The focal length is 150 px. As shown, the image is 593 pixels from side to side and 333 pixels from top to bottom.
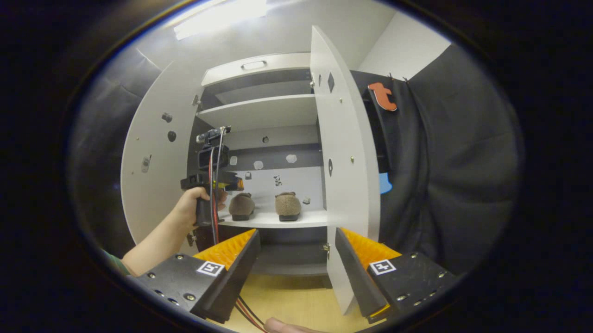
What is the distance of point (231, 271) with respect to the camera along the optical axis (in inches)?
2.67

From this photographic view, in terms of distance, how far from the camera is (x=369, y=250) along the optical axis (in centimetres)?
9.2

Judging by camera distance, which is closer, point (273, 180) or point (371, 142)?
point (371, 142)

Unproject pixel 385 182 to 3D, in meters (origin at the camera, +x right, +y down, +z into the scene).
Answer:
(0.504, 0.084, 0.744)

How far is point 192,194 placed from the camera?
0.25 m

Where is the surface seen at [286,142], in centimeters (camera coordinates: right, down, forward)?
(-5.7, -15.4, 71.7)

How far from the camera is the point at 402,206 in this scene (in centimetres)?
73.1

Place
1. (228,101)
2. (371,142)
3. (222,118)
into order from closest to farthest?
1. (371,142)
2. (222,118)
3. (228,101)

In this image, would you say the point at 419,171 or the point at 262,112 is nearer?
the point at 262,112

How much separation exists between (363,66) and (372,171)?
89.31 inches

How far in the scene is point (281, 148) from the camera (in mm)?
714

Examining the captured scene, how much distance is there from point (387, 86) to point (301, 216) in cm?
114.1

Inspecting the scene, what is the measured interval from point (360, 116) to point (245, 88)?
0.64 meters

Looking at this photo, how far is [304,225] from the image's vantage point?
38.7 cm

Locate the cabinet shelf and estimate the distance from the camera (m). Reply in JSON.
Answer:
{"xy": [312, 218], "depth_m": 0.444}

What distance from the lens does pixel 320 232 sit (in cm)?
62.2

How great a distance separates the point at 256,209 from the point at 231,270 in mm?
613

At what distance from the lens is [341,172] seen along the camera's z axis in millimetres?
241
